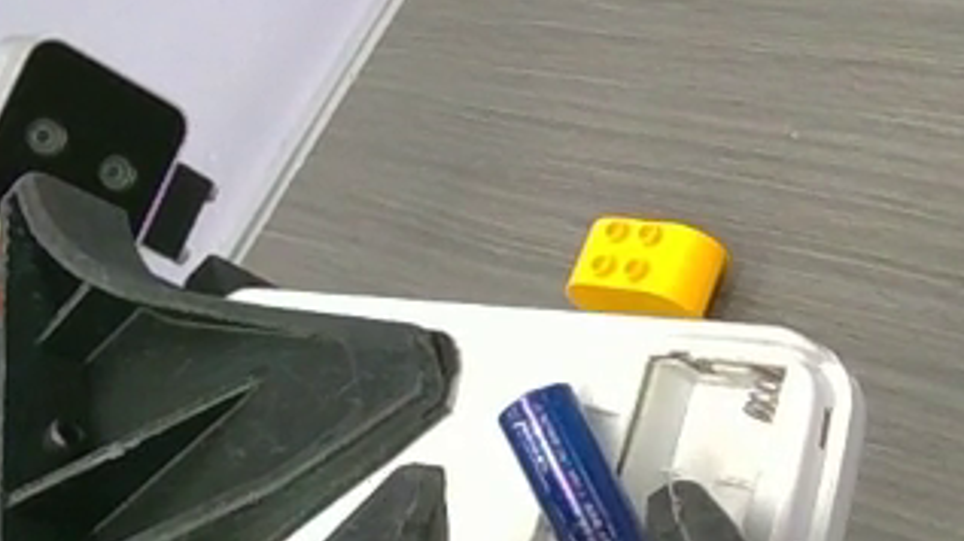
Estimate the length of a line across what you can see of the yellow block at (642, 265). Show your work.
Real size ≈ 6.0 cm
Edge pixels: (574, 261), (723, 271)
Size in pixels = √((723 - 574)² + (271 - 261)²) = 149 px
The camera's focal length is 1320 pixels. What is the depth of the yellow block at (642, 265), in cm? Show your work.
Depth = focal length · real size / size in pixels = 1320 · 6.0 / 149 = 53.2 cm
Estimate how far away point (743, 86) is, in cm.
59.7
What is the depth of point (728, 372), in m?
0.159
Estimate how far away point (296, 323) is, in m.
0.201
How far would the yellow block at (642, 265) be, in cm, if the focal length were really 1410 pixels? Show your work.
Depth = focal length · real size / size in pixels = 1410 · 6.0 / 149 = 56.8 cm
